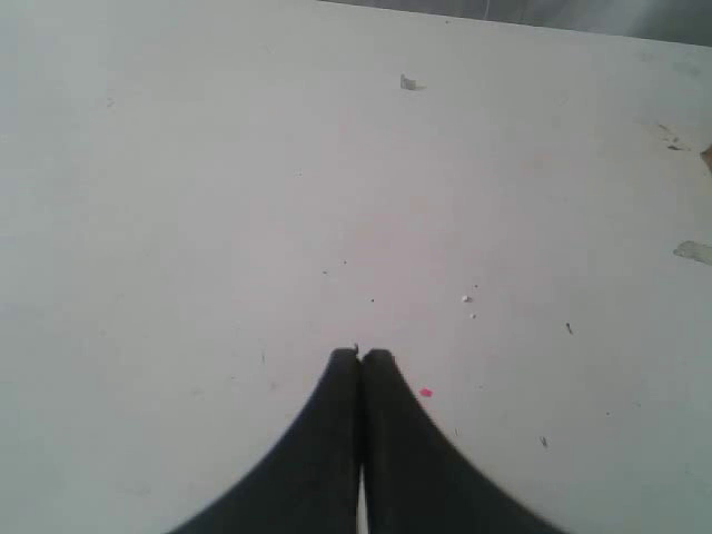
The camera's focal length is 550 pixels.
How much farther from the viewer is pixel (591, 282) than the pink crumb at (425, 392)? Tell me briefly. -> 0.068 m.
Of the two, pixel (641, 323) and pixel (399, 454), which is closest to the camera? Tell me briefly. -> Closer: pixel (399, 454)
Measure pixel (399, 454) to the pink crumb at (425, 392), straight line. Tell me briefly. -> approx 0.194 m
